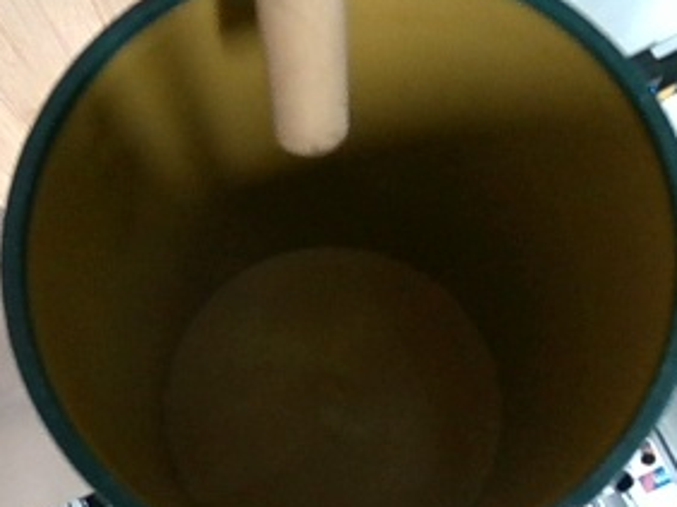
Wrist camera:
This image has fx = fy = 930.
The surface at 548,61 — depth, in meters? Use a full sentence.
In this image, the depth of the surface at 548,61 is roughly 0.130 m.
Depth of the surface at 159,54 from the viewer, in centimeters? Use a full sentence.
The surface at 159,54 sits 12.7 cm from the camera.
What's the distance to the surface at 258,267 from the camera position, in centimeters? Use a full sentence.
Looking through the camera, the surface at 258,267 is about 19.2 cm away.
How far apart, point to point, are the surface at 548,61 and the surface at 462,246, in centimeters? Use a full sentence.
The segment joining the surface at 548,61 and the surface at 462,246 has a length of 5.2 cm.
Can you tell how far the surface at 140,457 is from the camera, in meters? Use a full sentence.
From where the picture was taken, the surface at 140,457 is about 0.143 m away.
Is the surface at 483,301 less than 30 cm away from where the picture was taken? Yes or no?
yes
